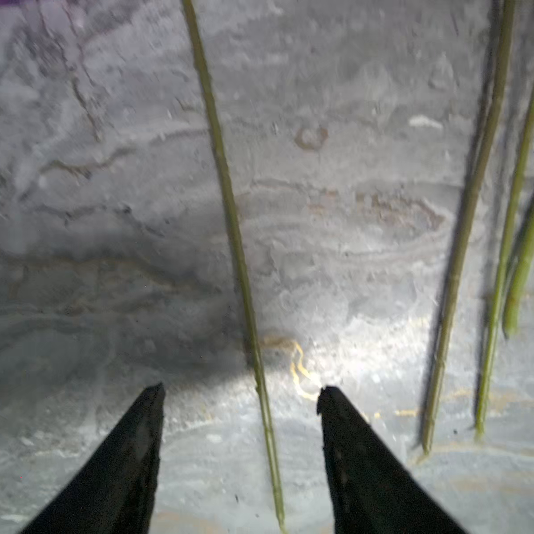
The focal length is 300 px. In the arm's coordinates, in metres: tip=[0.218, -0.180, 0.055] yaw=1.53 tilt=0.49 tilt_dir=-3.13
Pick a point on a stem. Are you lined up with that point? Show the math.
Stem: at (500, 69)
Where the gripper would land: (243, 368)
Offset right in the image ≈ 0.115 m
Offset up in the image ≈ 0.126 m
Image right, in the arm's axes = (cos(yaw), sin(yaw)) = (cos(1.53), sin(1.53)) = (0.041, 0.999)
Image up, in the arm's axes = (-sin(yaw), cos(yaw)) = (-0.999, 0.041)
Move = offset right · image right + offset up · image up = 0.115 · (0.041, 0.999) + 0.126 · (-0.999, 0.041) = (-0.121, 0.120) m
New position = tip + move = (0.218, -0.180) + (-0.121, 0.120) = (0.097, -0.060) m
Distance to move = √((-0.121)² + 0.120²) = 0.170 m
Lined up (within 0.02 m)? 0.170 ≥ 0.02, so no
